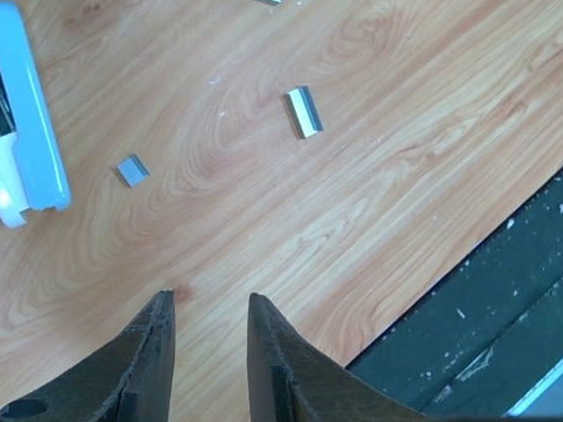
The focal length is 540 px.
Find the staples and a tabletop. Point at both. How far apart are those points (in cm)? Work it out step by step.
Staples: at (305, 111), depth ≈ 32.4 cm
Tabletop: at (425, 98), depth ≈ 34.3 cm
Difference across the image ≈ 8.1 cm
Depth difference = 34.3 − 32.4 = 1.9 cm
Straight-line distance = √(difference across the image² + depth difference²) = √(8.1² + 1.9²) = 8.3 cm
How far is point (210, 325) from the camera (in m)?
0.333
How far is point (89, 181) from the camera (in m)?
0.301
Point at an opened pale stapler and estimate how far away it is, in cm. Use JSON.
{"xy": [5, 124], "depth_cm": 26.2}
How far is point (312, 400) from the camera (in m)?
0.078
